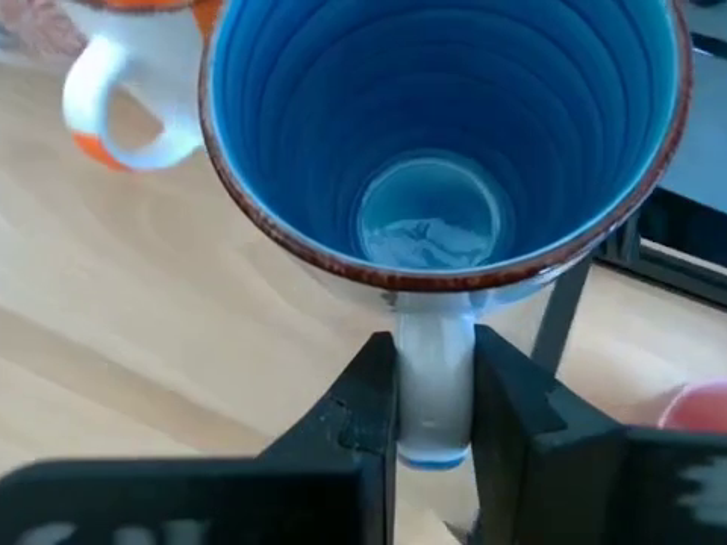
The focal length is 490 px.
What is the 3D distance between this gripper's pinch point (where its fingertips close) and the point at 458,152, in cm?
6.3

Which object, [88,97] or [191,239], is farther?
[191,239]

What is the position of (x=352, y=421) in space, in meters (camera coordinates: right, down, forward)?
(-0.001, 0.020, 0.066)

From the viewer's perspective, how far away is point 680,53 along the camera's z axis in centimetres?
7.7

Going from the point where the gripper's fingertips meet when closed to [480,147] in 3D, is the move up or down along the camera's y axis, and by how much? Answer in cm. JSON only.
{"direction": "up", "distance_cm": 5.3}

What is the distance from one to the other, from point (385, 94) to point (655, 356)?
0.327 meters

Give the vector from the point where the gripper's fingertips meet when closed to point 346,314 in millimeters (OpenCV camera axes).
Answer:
(-20, 0, 110)

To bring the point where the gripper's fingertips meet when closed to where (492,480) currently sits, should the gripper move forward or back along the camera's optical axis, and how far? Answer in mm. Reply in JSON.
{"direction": "back", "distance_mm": 33}

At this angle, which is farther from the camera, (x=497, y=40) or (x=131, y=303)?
(x=131, y=303)

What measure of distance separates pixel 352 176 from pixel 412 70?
0.105 feet

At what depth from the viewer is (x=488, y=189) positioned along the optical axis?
14.1 centimetres

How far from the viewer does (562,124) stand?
11.1 cm

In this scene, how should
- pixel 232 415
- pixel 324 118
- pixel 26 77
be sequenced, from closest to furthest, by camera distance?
pixel 324 118, pixel 232 415, pixel 26 77

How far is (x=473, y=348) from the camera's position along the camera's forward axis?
0.305 feet

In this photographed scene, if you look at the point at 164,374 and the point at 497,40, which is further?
the point at 164,374

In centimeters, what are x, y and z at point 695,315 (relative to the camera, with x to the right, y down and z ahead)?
(25.0, 3.2, 36.1)

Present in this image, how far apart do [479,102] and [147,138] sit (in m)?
0.193

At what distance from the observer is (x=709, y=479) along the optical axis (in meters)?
0.035

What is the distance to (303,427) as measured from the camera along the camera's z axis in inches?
2.53

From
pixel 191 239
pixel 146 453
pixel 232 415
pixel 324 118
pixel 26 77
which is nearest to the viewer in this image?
pixel 324 118

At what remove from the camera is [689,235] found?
0.369m

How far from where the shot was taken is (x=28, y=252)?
0.769 ft

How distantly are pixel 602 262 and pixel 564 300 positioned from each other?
0.230m

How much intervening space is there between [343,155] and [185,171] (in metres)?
0.145

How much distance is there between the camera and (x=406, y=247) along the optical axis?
5.62 inches

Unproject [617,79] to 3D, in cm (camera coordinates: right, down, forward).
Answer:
(4.9, -3.8, 9.4)

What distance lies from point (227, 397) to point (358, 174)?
0.120 metres
